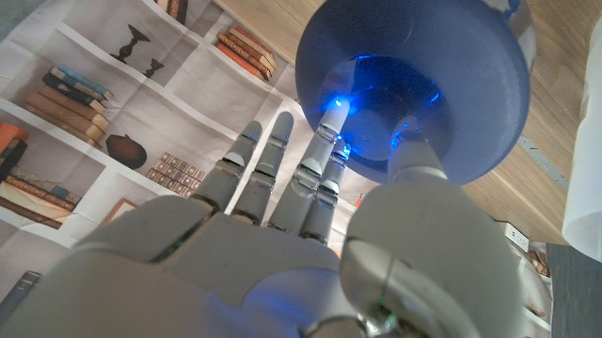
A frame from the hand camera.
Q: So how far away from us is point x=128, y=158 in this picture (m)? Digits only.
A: 0.416
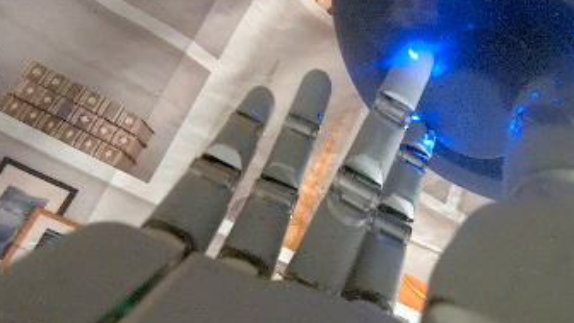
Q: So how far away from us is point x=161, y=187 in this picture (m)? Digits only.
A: 0.484
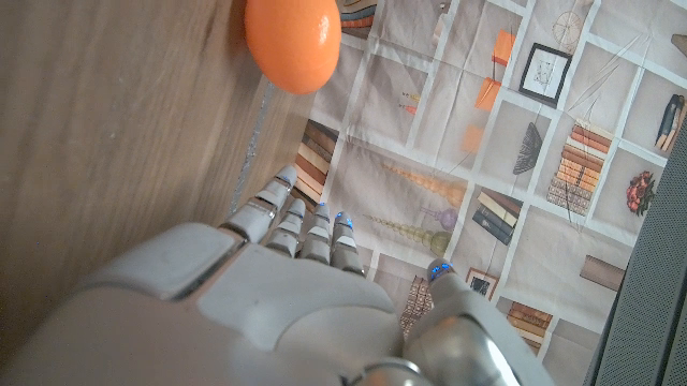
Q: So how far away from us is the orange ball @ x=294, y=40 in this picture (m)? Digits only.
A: 0.165
